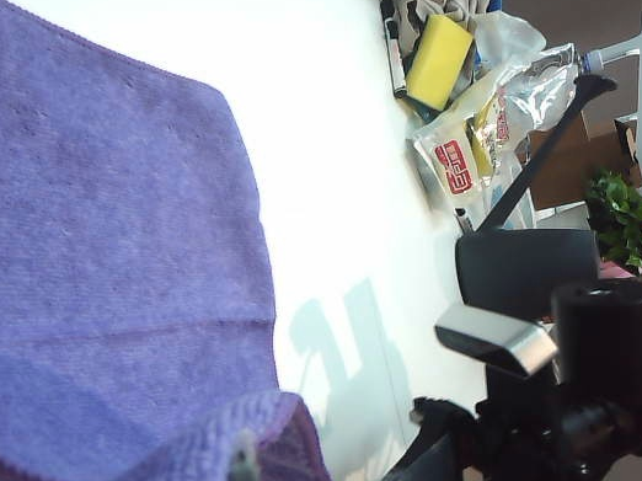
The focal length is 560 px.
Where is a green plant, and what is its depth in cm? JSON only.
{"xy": [622, 217], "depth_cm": 128.1}
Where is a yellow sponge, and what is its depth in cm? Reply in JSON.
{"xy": [444, 43], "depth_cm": 71.0}
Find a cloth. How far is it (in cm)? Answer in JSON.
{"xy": [75, 293], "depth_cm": 25.5}
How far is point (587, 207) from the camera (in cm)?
138.0
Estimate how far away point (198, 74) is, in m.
0.374
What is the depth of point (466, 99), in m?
0.718
